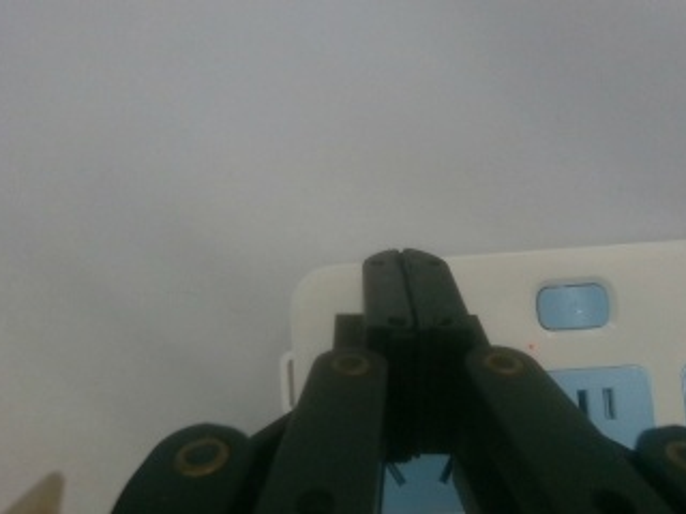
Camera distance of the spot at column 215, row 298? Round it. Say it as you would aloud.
Sixteen centimetres.
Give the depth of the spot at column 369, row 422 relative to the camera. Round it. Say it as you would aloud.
Six centimetres.
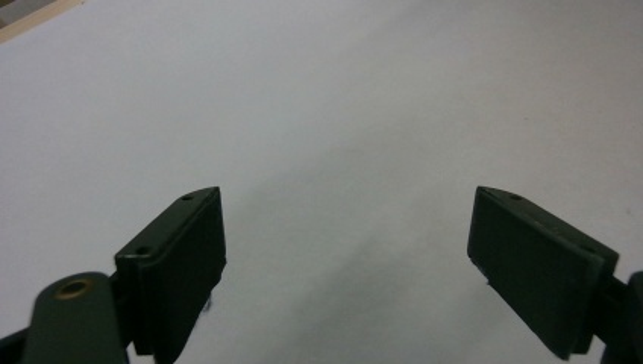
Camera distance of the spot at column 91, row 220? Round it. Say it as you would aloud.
Seventeen centimetres.
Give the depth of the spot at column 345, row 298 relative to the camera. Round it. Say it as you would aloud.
Thirteen centimetres.
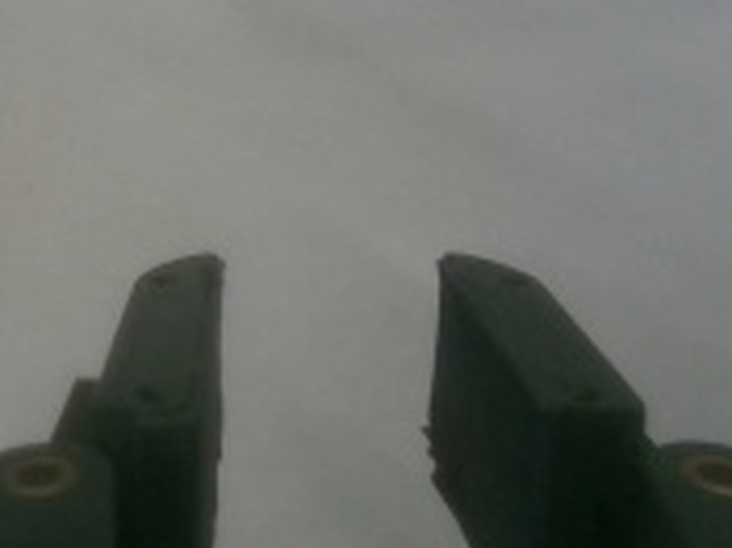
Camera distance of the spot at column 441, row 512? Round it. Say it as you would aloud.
Fourteen centimetres.
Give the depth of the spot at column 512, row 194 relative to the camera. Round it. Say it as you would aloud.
Seventeen centimetres.
